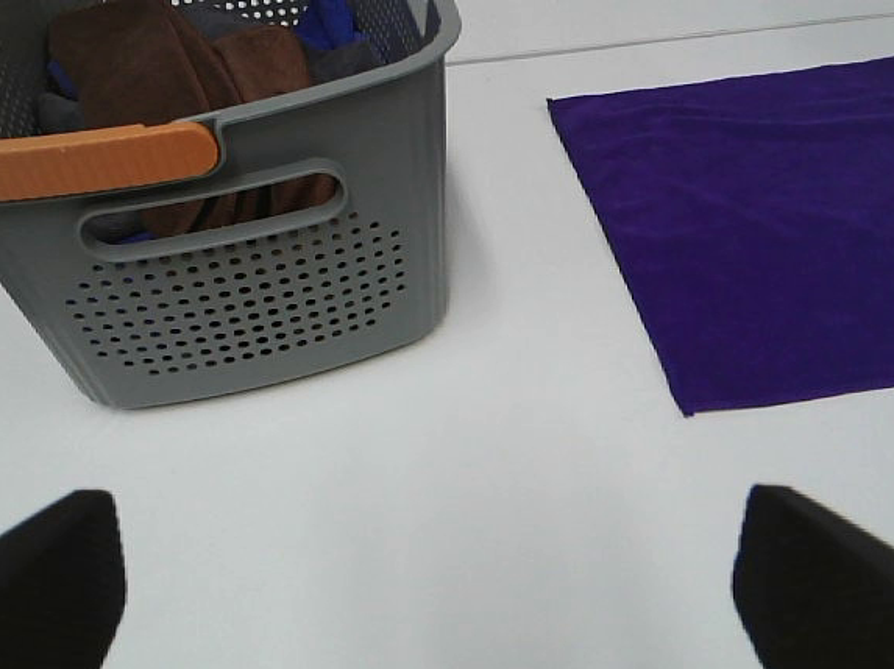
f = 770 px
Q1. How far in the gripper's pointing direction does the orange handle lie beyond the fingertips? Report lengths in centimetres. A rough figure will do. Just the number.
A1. 22

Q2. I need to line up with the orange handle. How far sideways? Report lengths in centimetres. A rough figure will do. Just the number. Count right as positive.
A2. -12

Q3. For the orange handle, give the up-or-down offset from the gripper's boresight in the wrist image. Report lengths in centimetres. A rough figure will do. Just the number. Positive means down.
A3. -3

